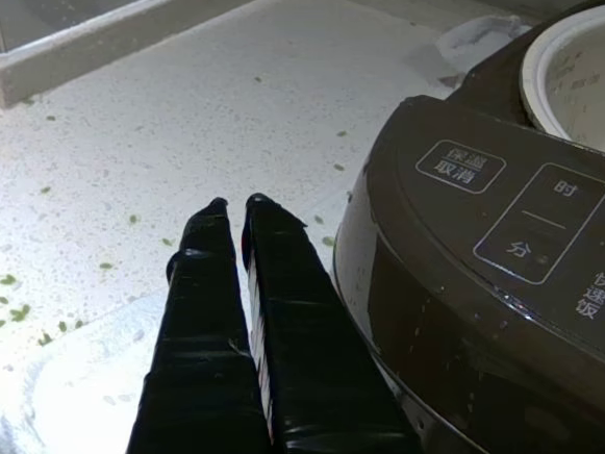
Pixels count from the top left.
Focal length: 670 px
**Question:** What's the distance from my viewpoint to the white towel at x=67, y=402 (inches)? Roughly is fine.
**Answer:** 14

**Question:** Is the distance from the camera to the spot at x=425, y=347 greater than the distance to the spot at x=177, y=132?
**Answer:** nope

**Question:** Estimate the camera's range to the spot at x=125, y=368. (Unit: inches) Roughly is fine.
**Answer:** 14

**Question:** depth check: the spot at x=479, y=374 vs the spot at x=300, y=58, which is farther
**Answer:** spot at x=300, y=58

